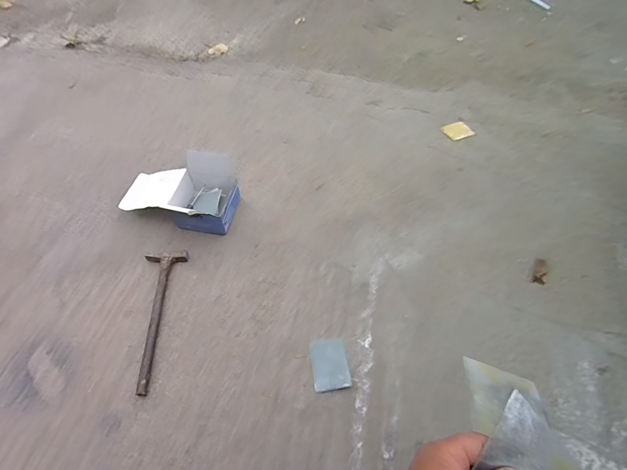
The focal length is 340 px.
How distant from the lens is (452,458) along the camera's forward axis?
0.901 feet

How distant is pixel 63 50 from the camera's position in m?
1.444

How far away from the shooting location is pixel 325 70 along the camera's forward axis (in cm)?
142.1

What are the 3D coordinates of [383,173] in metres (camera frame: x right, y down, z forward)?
(0.210, -0.184, 1.010)

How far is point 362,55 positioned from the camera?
4.978ft

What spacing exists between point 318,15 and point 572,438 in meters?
1.929

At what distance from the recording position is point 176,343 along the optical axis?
0.708 m

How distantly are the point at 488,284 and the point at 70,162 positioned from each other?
1.198 meters

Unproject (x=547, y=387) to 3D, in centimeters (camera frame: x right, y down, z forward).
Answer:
(48.4, 31.5, 69.3)

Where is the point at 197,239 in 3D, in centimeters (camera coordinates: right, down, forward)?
(-29.5, 1.1, 87.2)

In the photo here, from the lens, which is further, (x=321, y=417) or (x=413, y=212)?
(x=413, y=212)

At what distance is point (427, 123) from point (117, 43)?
1364mm

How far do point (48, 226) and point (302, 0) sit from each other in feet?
5.511

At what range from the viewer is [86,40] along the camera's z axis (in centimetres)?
151.0

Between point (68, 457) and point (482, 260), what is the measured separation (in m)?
0.943

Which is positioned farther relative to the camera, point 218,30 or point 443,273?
point 218,30

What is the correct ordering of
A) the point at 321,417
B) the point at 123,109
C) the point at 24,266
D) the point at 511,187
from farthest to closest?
the point at 123,109
the point at 511,187
the point at 24,266
the point at 321,417

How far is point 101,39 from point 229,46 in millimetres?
564

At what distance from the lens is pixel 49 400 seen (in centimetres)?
64.3

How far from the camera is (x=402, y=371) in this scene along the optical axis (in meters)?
0.688

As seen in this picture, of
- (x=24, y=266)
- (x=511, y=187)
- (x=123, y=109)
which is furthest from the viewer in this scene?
(x=123, y=109)

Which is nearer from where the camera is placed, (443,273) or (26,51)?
(443,273)

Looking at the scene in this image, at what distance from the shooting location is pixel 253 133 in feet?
3.628
